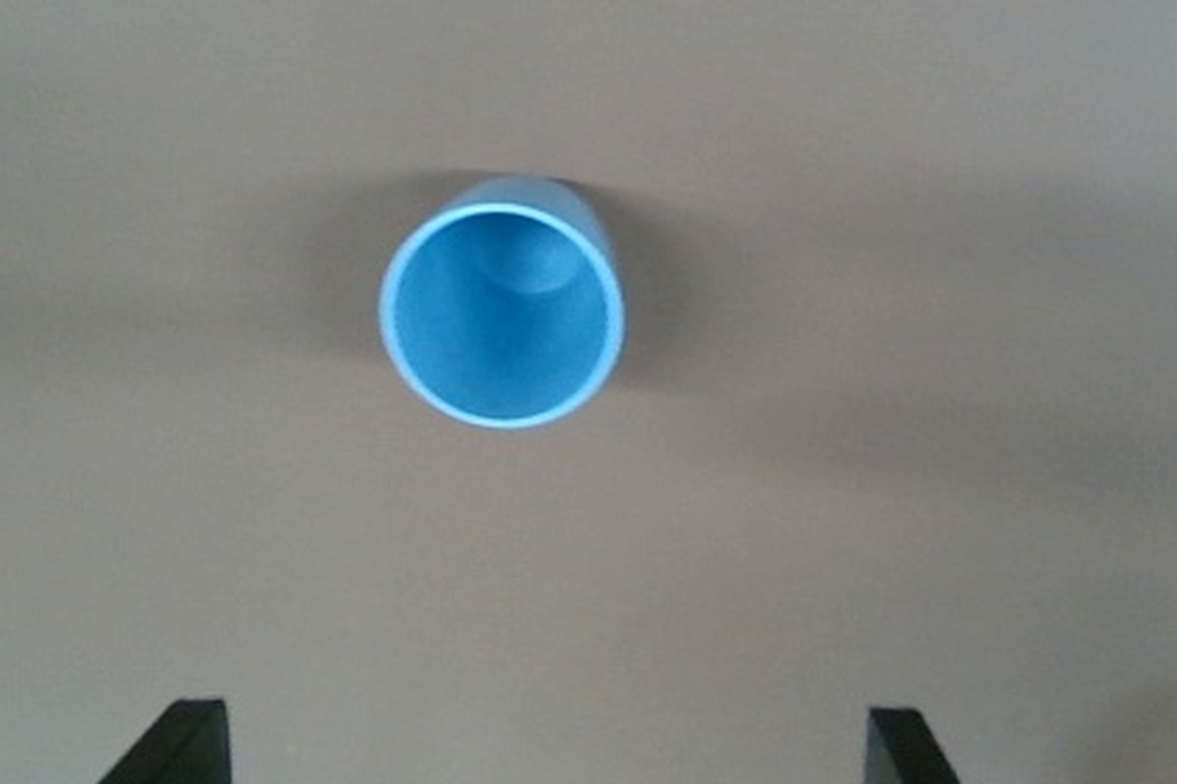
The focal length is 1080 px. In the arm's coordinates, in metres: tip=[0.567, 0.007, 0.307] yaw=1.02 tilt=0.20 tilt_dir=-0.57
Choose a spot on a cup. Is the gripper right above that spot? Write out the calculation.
Cup: pixel (500, 294)
Going straight down, the gripper lands at: (597, 250)
Gap right in the image ~ -0.040 m
Gap up in the image ~ -0.015 m
Image right, in the arm's axes = (cos(yaw), sin(yaw)) = (cos(1.02), sin(1.02)) = (0.523, 0.852)
Image up, in the arm's axes = (-sin(yaw), cos(yaw)) = (-0.852, 0.523)
Move = gap right * image right + gap up * image up = -0.040 * (0.523, 0.852) + (-0.015) * (-0.852, 0.523) = (-0.008, -0.042) m
New position = tip + move = (0.567, 0.007) + (-0.008, -0.042) = (0.559, -0.035) m
Length of the move = sqrt((-0.008)**2 + (-0.042)**2) = 0.043 m
Lined up (within 0.02 m)? 0.043 >= 0.02, so no
